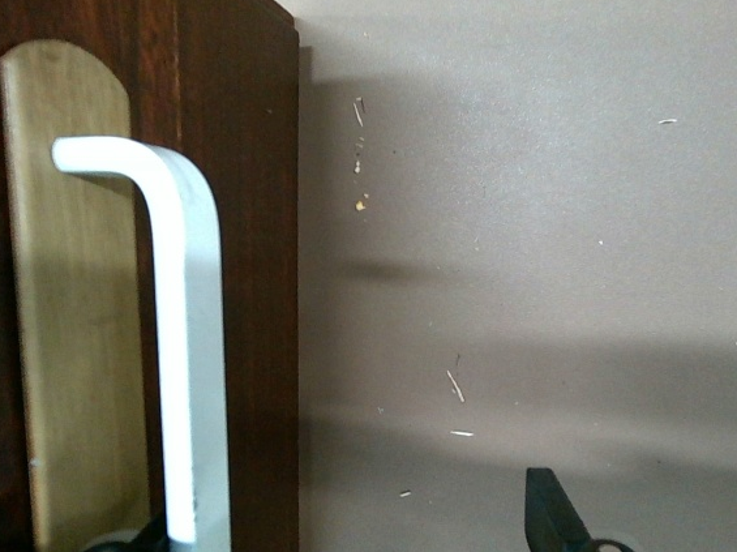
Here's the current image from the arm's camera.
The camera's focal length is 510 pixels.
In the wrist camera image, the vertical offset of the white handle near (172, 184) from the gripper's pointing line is nine centimetres up.
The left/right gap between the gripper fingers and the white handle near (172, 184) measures four centimetres to the left.
